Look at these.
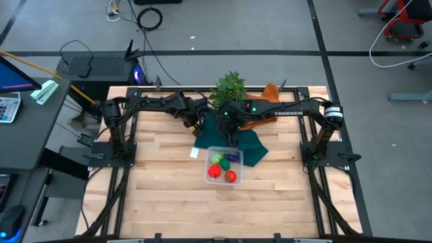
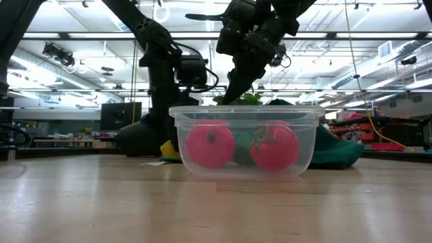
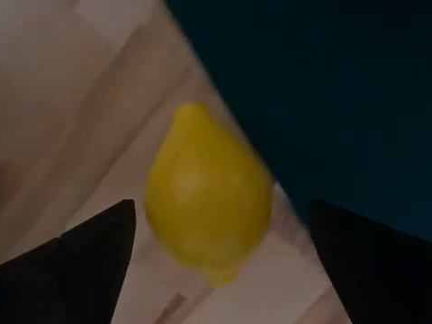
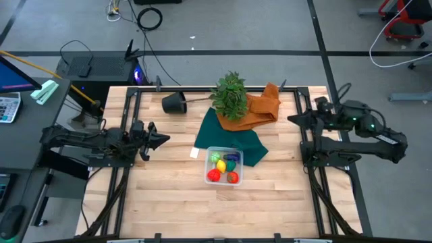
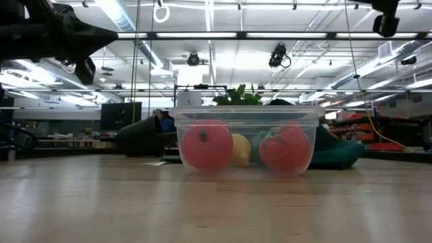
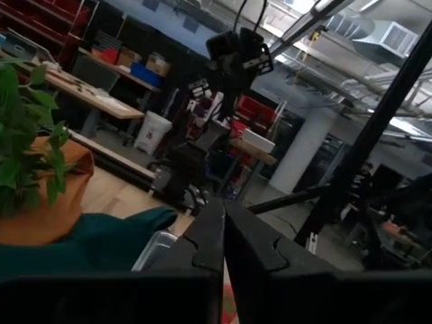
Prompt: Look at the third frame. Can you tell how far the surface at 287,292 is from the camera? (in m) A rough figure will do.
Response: About 0.14 meters

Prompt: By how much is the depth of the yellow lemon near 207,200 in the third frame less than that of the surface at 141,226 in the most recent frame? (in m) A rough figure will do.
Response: 0.27 meters

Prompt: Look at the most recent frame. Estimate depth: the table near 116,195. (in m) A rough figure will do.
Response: About 0.63 meters

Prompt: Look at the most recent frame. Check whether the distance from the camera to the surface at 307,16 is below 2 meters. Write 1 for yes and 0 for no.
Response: 0

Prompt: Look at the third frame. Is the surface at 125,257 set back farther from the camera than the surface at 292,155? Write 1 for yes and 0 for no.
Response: 0

